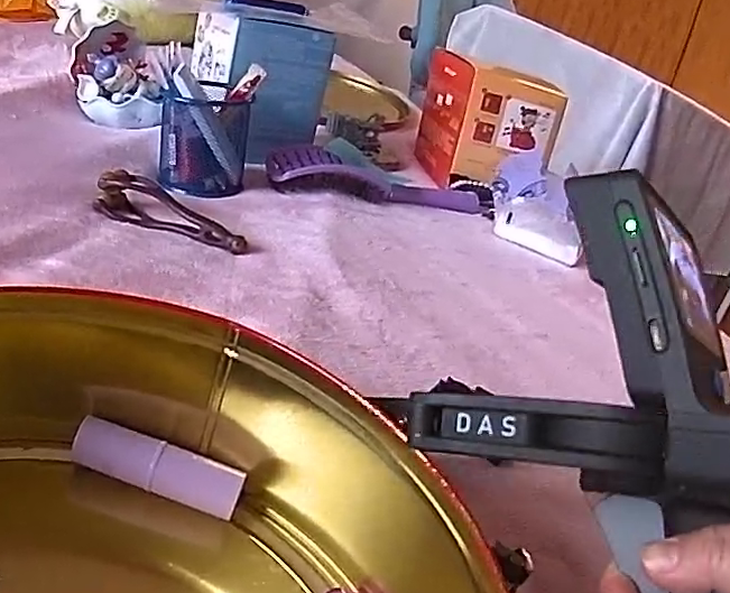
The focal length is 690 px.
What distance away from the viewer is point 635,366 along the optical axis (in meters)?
0.206

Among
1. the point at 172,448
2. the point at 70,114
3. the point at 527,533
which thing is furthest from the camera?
the point at 70,114

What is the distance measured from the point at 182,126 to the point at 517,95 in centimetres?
41.6

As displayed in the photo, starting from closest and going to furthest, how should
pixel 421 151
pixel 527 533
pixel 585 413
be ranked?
1. pixel 585 413
2. pixel 527 533
3. pixel 421 151

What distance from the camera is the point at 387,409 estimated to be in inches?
10.81

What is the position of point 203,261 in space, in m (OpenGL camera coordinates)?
(-0.115, 0.026, -0.487)

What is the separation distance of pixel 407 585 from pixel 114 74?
70.5cm

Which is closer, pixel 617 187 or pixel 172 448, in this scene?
pixel 617 187

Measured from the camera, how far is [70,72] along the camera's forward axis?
85.0 centimetres

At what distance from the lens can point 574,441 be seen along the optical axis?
19.9 centimetres

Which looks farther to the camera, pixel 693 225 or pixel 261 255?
pixel 693 225

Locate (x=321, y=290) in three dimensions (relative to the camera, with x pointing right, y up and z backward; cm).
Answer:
(-3.1, 0.4, -50.0)

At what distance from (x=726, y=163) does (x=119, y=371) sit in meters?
1.472

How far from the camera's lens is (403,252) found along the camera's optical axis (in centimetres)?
62.3

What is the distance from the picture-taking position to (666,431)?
192 mm

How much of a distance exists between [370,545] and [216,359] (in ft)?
0.310

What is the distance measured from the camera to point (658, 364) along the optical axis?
7.90 inches

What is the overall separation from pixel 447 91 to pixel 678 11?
1488 millimetres

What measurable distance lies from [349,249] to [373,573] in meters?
0.361

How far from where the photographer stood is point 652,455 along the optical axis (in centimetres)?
19.2

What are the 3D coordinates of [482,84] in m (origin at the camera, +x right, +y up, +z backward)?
(0.150, 0.253, -0.791)

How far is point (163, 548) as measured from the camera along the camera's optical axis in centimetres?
25.7

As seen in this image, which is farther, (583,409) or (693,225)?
(693,225)
